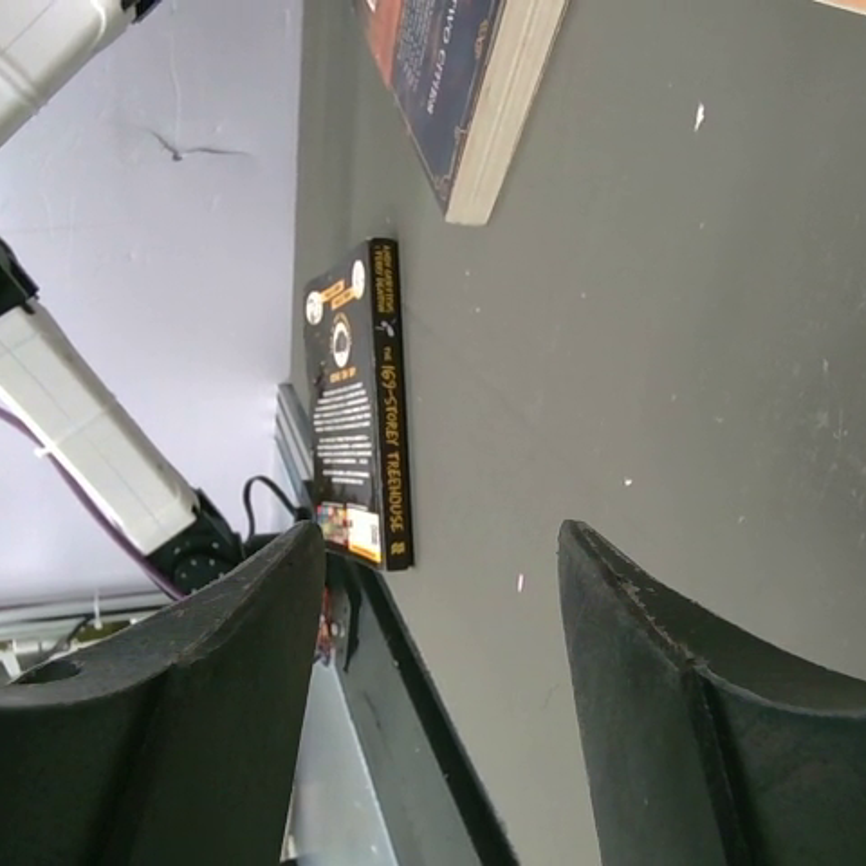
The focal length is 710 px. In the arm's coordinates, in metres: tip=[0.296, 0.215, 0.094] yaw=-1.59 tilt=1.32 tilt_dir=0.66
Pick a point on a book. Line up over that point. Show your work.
Book: at (352, 307)
Where the gripper would land: (734, 517)
Gap right in the image ≈ -0.300 m
Gap up in the image ≈ 0.097 m
Image right, in the arm's axes = (cos(yaw), sin(yaw)) = (cos(-1.59), sin(-1.59)) = (-0.019, -1.000)
Image up, in the arm's axes = (-sin(yaw), cos(yaw)) = (1.000, -0.019)
Move = gap right * image right + gap up * image up = -0.300 * (-0.019, -1.000) + 0.097 * (1.000, -0.019) = (0.103, 0.298) m
Goal = tip + move = (0.296, 0.215) + (0.103, 0.298) = (0.399, 0.513) m
Length of the move = sqrt(0.103^2 + 0.298^2) = 0.315 m
Lined up before the move (within 0.02 m)? 0.315 >= 0.02, so no
